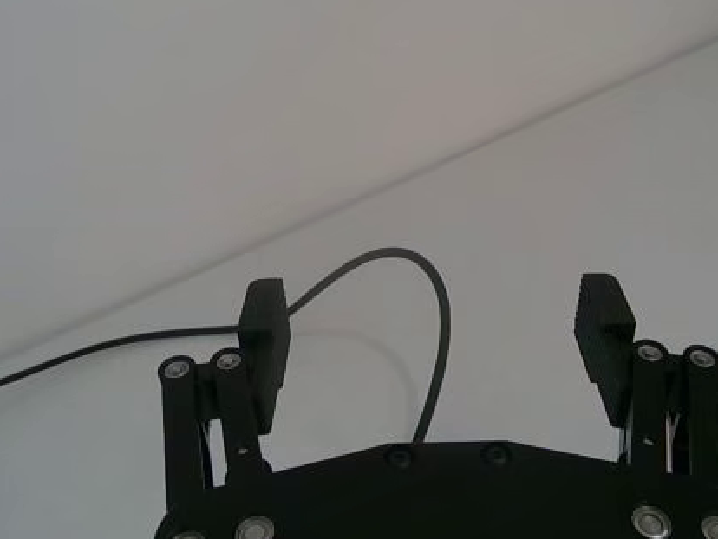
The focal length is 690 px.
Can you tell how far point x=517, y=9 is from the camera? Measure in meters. 0.525 meters.
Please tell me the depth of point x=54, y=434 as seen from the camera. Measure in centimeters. 41.3 centimeters, roughly.
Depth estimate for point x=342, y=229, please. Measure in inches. About 20.3 inches from the camera.
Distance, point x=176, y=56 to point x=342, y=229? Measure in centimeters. Just about 16.7 centimeters.
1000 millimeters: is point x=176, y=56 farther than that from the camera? No
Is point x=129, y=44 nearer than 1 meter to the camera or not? Yes
